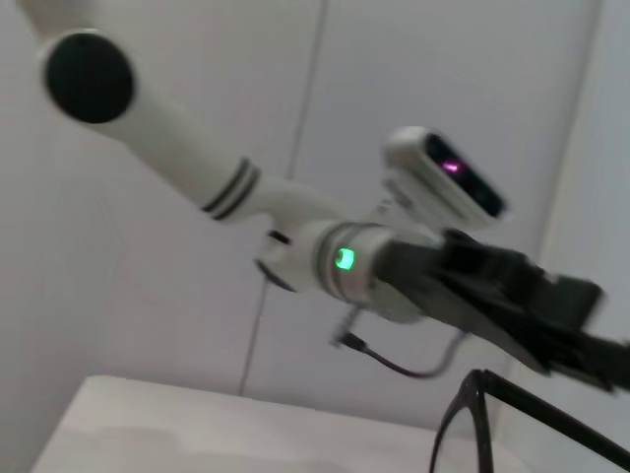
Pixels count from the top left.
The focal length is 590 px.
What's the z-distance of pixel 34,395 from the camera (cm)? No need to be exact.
73 centimeters
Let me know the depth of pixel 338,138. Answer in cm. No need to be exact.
77 centimeters
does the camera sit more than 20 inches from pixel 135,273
yes
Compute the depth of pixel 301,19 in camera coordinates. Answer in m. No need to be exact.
0.74 meters
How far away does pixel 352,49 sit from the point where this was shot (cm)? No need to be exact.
76 centimeters
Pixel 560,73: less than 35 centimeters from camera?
no
